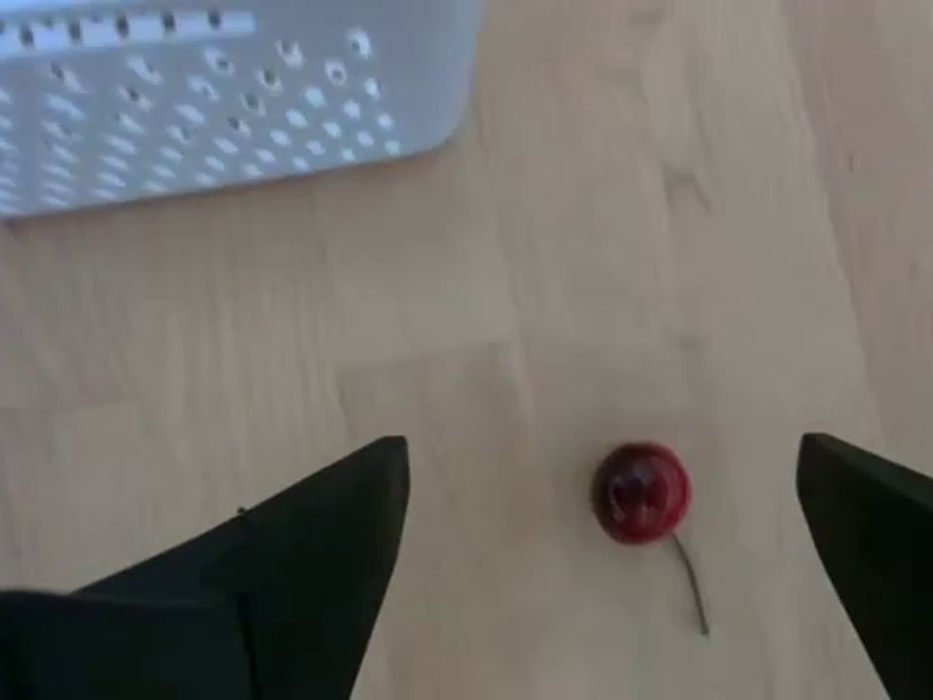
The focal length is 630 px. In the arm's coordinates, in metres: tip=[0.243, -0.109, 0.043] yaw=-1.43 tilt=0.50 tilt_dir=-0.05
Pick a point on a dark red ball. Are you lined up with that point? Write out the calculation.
Dark red ball: at (640, 492)
Going straight down, the gripper lands at: (563, 451)
Gap right in the image ≈ 0.016 m
Gap up in the image ≈ -0.008 m
Image right, in the arm's axes = (cos(yaw), sin(yaw)) = (cos(-1.43), sin(-1.43)) = (0.140, -0.990)
Image up, in the arm's axes = (-sin(yaw), cos(yaw)) = (0.990, 0.140)
Move = gap right · image right + gap up · image up = 0.016 · (0.140, -0.990) + (-0.008) · (0.990, 0.140) = (-0.006, -0.017) m
New position = tip + move = (0.243, -0.109) + (-0.006, -0.017) = (0.237, -0.126) m
Length of the move = √((-0.006)² + (-0.017)²) = 0.018 m
Lined up (within 0.02 m)? 0.018 < 0.02, so yes
